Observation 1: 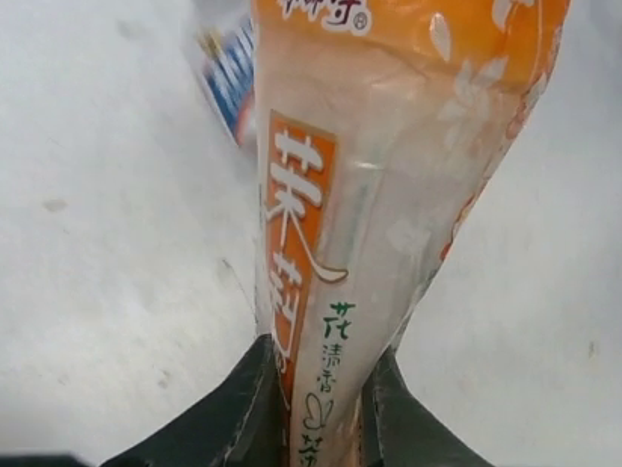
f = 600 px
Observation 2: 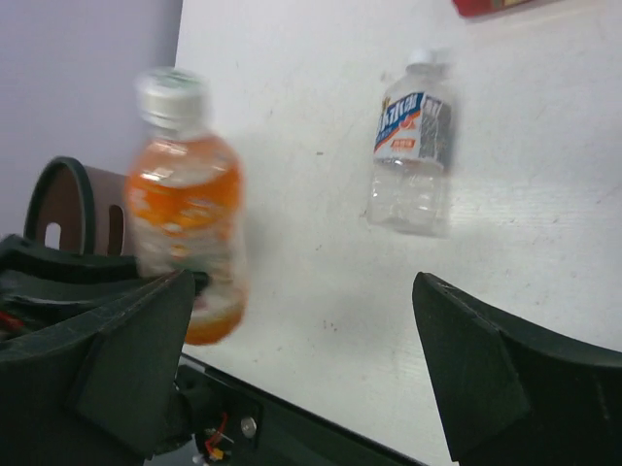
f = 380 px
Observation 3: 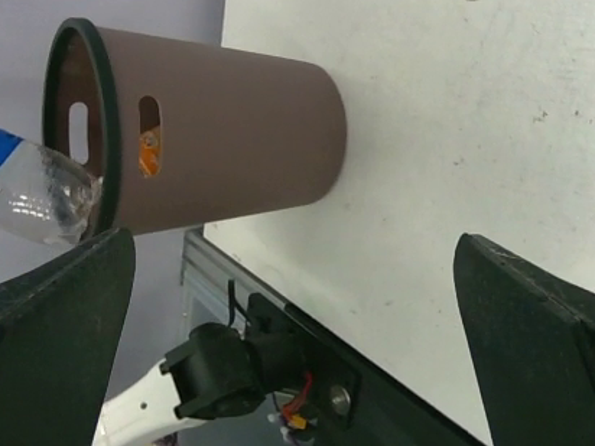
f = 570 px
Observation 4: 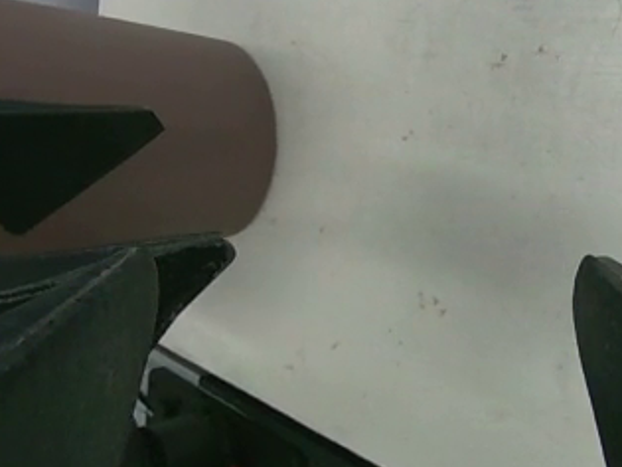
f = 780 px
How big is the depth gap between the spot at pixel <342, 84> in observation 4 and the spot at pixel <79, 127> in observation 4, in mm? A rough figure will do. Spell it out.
Two hundred millimetres.
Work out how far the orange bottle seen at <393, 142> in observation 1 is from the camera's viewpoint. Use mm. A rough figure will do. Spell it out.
Eighty-eight millimetres.
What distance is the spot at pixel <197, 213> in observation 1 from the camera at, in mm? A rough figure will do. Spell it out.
Three hundred ninety-four millimetres.
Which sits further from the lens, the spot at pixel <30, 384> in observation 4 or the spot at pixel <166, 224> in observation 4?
The spot at pixel <166, 224> in observation 4.
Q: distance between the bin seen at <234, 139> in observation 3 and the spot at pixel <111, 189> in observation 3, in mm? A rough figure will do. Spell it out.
One hundred twelve millimetres.
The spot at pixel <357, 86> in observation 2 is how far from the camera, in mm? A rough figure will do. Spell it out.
Five hundred four millimetres.
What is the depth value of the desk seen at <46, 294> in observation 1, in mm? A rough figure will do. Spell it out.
Three hundred seventy-two millimetres.
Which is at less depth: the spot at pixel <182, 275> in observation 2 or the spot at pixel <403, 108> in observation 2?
The spot at pixel <182, 275> in observation 2.
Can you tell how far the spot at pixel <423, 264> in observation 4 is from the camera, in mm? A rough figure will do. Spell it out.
Four hundred seventy-five millimetres.
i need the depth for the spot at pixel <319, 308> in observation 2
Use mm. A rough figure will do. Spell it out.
Five hundred eight millimetres.
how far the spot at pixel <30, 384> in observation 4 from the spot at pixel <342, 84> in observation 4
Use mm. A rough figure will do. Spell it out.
Four hundred thirty-four millimetres.
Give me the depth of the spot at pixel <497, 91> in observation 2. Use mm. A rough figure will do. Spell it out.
Three hundred ninety-seven millimetres.
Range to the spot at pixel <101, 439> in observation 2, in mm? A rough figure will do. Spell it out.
Eighty-five millimetres.
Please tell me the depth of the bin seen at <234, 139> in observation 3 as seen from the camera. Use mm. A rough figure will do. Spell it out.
Four hundred seventy-six millimetres.
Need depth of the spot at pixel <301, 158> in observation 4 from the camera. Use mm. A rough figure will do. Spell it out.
Five hundred fifty-two millimetres.
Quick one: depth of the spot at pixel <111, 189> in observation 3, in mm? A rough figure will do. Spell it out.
Four hundred fifteen millimetres.
